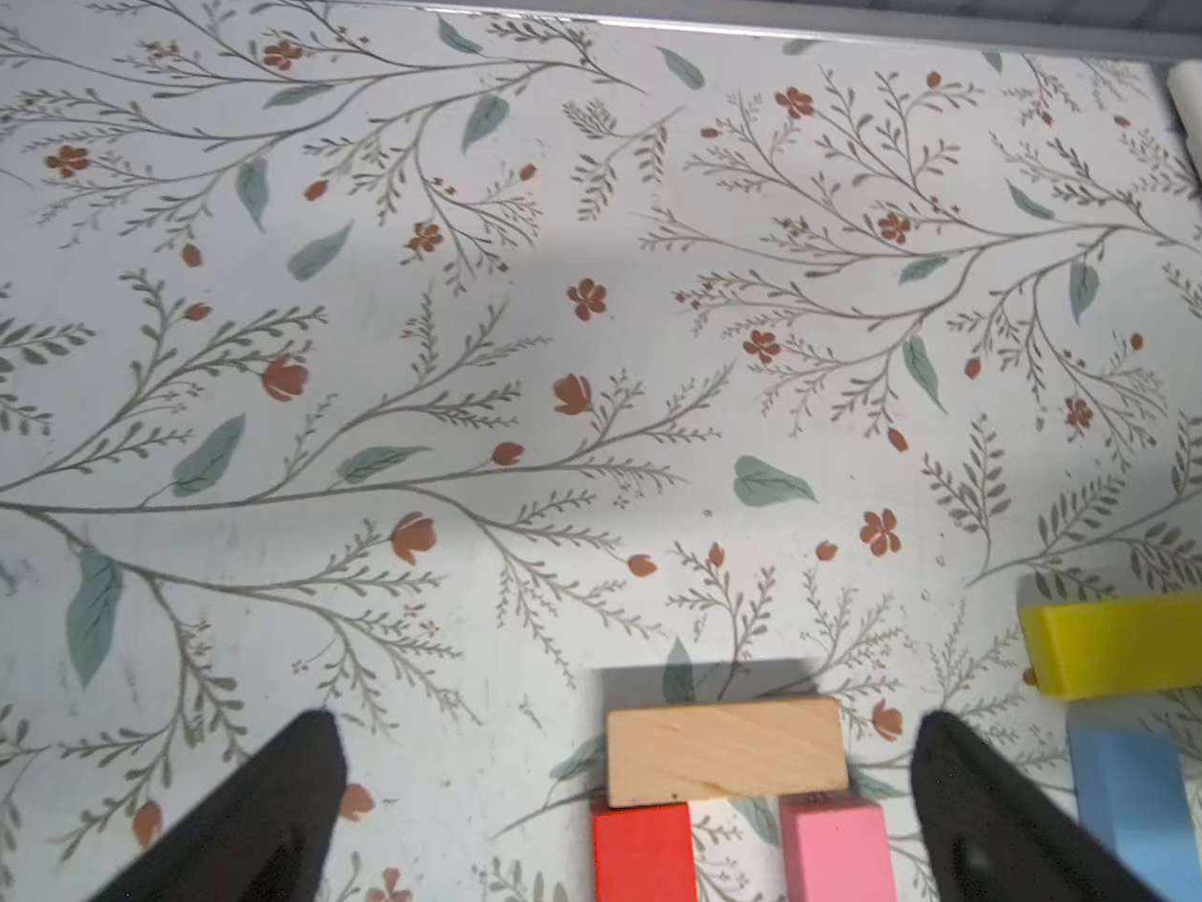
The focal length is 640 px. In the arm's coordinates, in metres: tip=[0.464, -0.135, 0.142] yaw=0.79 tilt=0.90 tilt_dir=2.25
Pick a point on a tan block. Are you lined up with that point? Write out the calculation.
Tan block: pixel (725, 749)
Where the gripper would land if lowered straight down: (571, 709)
Offset right in the picture ≈ 0.047 m
Offset up in the picture ≈ -0.010 m
Picture right, in the arm's axes = (cos(yaw), sin(yaw)) = (cos(0.79), sin(0.79)) = (0.704, 0.710)
Picture up, in the arm's axes = (-sin(yaw), cos(yaw)) = (-0.710, 0.704)
Move = offset right · picture right + offset up · picture up = 0.047 · (0.704, 0.710) + (-0.010) · (-0.710, 0.704) = (0.040, 0.026) m
Target = tip + move = (0.464, -0.135) + (0.040, 0.026) = (0.504, -0.109) m
Length of the move = √(0.040² + 0.026²) = 0.048 m
Lined up (within 0.02 m)? 0.048 ≥ 0.02, so no
